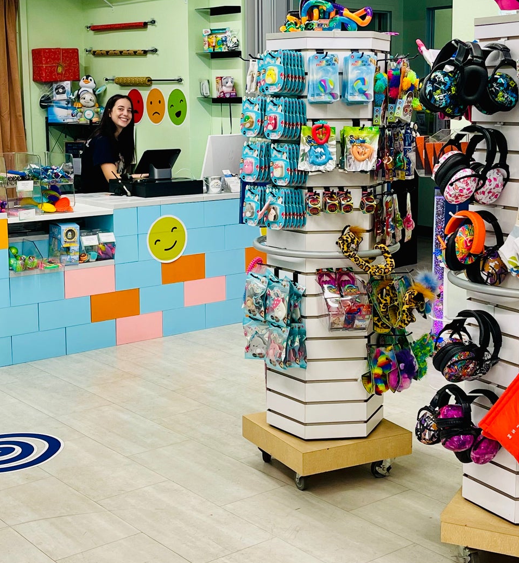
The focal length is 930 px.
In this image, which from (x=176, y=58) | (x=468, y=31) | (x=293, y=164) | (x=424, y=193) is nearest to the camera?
(x=293, y=164)

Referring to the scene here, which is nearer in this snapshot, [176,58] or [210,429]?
[210,429]

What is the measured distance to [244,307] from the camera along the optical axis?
3.80 m

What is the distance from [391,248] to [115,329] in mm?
2744

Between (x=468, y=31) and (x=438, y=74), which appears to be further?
(x=468, y=31)

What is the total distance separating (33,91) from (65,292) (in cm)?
425

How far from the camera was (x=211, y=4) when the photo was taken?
810 centimetres

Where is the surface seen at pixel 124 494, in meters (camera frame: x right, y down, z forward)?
(-0.54, 0.85, 3.70)

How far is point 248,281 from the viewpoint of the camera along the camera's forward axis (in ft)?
12.6

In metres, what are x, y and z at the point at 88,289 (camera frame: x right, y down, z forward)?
(-1.07, 0.05, 5.84)

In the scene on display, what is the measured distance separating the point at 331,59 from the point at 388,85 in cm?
29

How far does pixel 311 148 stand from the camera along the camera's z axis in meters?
3.45

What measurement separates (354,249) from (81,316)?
274 cm

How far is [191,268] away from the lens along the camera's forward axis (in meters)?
6.39

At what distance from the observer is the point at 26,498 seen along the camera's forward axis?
3.67 meters

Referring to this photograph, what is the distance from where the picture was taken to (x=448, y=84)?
2.80m

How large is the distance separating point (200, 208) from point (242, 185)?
2616mm

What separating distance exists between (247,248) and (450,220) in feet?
12.7

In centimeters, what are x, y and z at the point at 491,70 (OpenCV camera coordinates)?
(70, -64, 280)

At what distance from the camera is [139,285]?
610 cm

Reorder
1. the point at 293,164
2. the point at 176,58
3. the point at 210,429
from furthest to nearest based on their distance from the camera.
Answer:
the point at 176,58
the point at 210,429
the point at 293,164

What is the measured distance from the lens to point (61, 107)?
9252 millimetres

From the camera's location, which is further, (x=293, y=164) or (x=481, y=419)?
(x=293, y=164)
